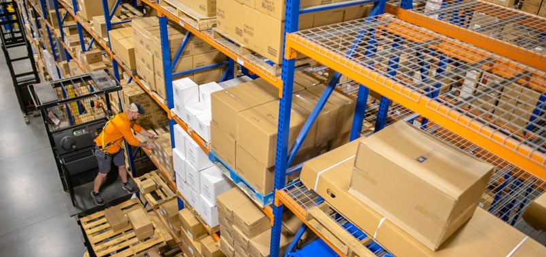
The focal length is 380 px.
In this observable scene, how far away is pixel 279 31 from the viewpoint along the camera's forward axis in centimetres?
284

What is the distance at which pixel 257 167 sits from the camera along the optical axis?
3405 millimetres

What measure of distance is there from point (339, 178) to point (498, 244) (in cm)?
109

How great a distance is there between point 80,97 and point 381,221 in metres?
4.36

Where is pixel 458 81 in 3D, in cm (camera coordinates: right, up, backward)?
(111, 28, -229)

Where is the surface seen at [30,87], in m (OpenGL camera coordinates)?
(-3.51, 0.60, -5.47)

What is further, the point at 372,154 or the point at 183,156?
the point at 183,156

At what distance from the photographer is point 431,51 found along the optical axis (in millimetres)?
2752

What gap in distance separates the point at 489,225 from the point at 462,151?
51 centimetres

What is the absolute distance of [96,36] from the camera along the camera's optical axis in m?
6.95

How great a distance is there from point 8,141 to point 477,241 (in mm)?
10267

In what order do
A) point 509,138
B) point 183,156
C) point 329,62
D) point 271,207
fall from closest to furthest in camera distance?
point 509,138
point 329,62
point 271,207
point 183,156

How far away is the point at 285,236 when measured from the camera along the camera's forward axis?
12.7 feet

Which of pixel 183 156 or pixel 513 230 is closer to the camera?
pixel 513 230

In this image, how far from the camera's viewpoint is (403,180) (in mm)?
2290

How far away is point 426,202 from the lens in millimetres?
2194

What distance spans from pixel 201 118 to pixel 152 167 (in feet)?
11.8

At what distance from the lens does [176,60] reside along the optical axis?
4722 millimetres

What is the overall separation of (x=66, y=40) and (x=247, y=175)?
7.49 m

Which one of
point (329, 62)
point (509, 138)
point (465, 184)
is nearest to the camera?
point (509, 138)

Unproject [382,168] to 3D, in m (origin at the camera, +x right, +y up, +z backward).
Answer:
(0.69, -0.25, -2.38)

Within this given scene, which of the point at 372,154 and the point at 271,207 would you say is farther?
the point at 271,207

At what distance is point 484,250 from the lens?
2338 mm
